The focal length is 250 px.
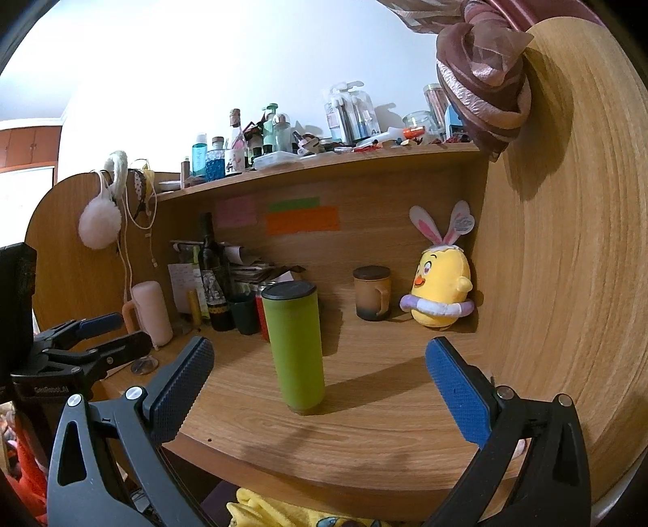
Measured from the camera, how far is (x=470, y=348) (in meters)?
0.395

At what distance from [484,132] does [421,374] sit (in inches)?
13.97

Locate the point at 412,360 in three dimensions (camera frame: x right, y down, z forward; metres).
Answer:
(0.165, 0.165, 0.401)

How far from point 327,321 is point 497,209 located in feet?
1.490

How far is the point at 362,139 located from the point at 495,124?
13.93 inches

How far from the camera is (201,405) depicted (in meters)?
0.317

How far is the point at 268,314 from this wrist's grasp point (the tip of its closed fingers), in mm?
154

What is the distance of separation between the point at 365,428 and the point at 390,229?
0.464 metres

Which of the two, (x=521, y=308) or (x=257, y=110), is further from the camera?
(x=257, y=110)

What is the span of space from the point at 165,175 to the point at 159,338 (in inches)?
17.76

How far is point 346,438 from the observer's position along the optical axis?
0.254 metres

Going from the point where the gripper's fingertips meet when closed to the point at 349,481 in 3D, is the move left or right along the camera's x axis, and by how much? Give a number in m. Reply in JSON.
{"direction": "right", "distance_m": 0.030}

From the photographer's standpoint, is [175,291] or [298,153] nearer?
[298,153]

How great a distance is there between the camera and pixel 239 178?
0.447m

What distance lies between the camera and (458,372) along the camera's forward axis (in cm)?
7.6

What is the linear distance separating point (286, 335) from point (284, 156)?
0.296 m

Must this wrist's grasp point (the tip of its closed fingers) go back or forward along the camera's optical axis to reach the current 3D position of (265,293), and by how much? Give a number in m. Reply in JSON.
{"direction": "forward", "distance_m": 0.146}

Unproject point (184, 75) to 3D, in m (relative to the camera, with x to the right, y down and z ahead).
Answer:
(-0.543, -0.769, 0.657)

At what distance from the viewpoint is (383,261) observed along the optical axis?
62.5 centimetres

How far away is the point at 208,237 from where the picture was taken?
0.552 m

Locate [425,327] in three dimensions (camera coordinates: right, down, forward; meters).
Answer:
(0.237, 0.133, 0.512)

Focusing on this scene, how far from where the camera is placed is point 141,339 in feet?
0.450

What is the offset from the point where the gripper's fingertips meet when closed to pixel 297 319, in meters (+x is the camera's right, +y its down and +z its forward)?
(-0.025, 0.019, 0.137)

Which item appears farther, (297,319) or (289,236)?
(289,236)

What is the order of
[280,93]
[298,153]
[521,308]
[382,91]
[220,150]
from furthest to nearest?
[280,93] > [382,91] > [220,150] > [298,153] > [521,308]

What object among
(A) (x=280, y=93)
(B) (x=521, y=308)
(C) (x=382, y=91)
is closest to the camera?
(B) (x=521, y=308)

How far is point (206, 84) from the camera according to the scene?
0.644 m
